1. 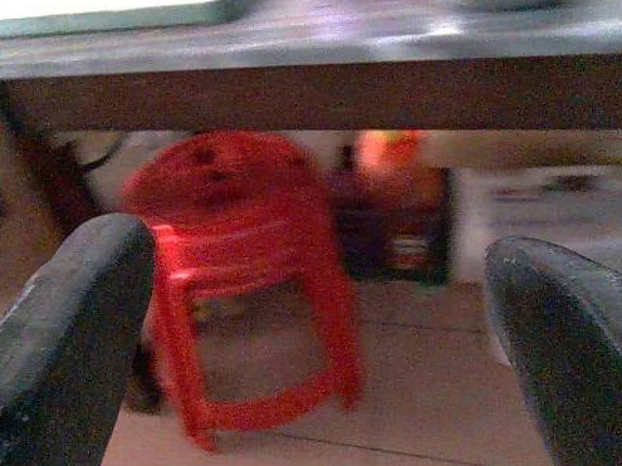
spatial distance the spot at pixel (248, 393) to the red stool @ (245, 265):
379 mm
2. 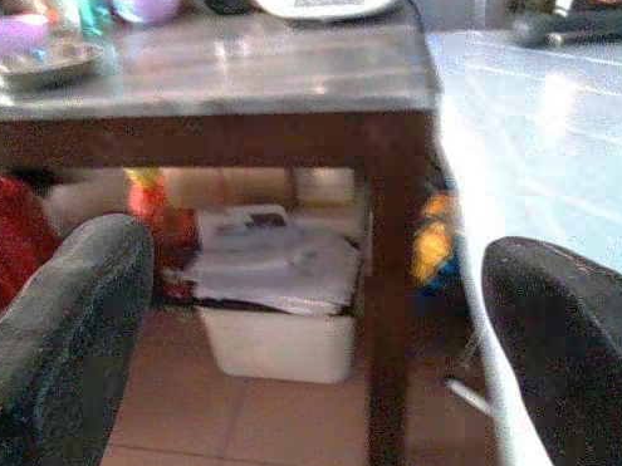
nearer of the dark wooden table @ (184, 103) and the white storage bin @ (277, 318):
The dark wooden table
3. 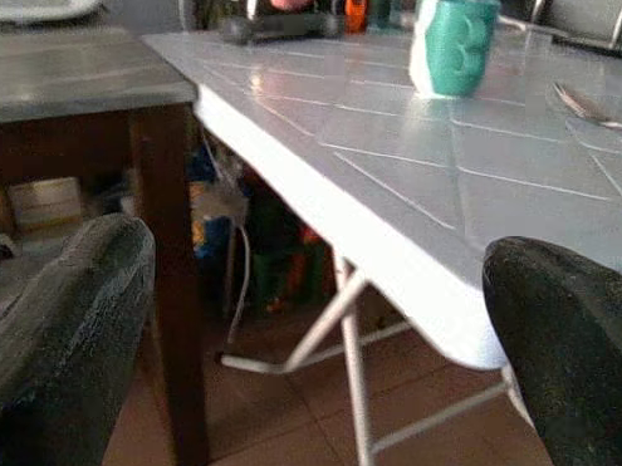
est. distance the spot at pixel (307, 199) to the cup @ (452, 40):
240 mm
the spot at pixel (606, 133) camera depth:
441 mm
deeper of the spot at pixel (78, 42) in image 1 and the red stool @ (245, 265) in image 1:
The red stool @ (245, 265) in image 1
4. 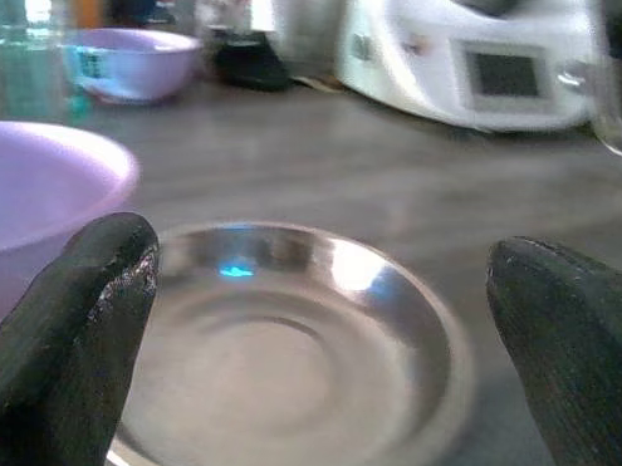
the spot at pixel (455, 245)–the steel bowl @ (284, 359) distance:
161 mm
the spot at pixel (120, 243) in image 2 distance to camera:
87 mm
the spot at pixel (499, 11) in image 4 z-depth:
570 mm
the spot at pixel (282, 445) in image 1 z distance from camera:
891 mm
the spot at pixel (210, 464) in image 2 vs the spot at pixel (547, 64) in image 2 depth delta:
378 mm
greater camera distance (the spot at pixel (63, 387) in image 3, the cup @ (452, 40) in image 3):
The cup @ (452, 40) in image 3
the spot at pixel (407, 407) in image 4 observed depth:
199 mm
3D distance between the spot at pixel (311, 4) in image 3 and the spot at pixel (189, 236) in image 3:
450 mm
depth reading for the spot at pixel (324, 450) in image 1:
877 mm
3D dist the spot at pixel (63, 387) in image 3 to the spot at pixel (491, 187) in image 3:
313 mm
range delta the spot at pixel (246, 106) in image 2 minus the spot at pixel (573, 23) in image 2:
-100 mm
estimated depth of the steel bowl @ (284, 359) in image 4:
226 mm
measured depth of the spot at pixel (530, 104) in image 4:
558 mm
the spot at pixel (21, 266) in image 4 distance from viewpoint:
178 mm
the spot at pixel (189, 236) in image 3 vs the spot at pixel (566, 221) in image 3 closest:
The spot at pixel (566, 221) in image 3
